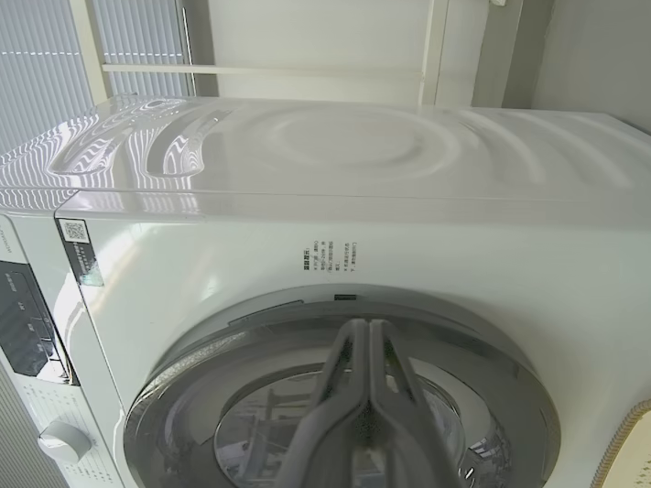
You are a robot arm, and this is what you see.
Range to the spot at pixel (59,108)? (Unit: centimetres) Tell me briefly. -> Approximately 111.1 centimeters.
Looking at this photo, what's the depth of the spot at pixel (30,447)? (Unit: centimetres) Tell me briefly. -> Approximately 164.2 centimeters.
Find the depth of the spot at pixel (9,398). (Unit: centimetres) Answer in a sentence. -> Its depth is about 153.4 centimeters.
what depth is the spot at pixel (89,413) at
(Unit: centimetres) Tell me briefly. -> Somewhere near 48.1 centimeters.
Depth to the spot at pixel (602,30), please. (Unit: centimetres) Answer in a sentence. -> I'd say 71.1 centimeters.
